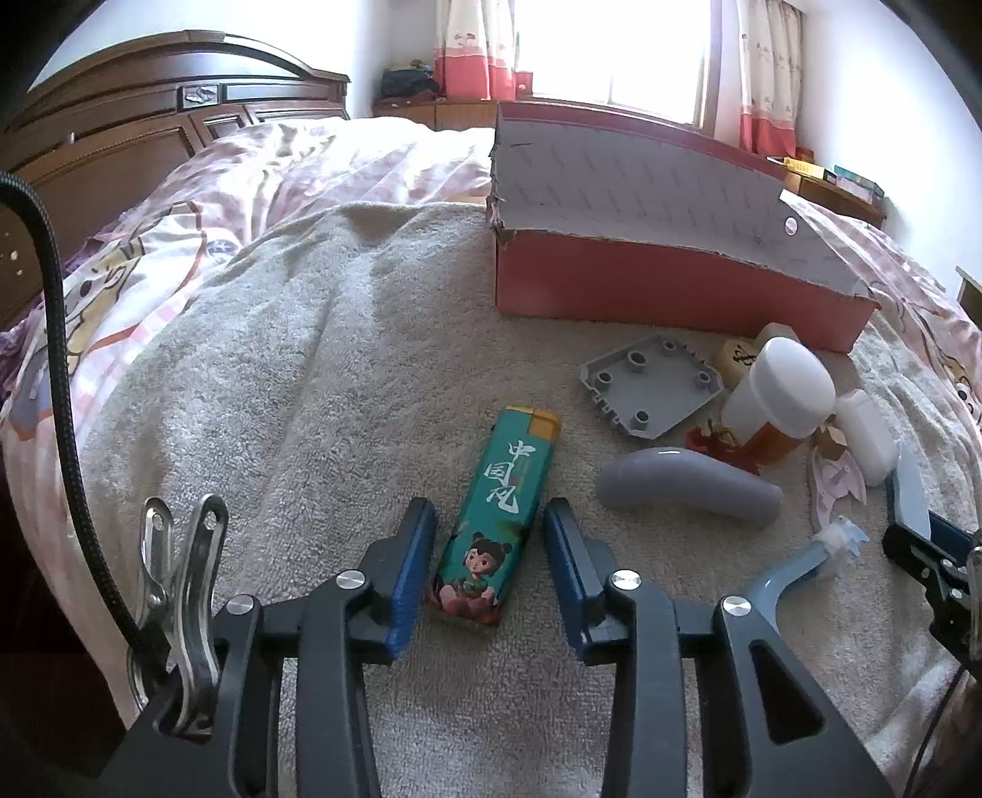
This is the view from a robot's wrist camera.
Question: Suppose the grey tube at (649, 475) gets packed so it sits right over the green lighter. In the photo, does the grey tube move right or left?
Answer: Left

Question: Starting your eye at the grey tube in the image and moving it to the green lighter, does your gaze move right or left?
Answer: Left

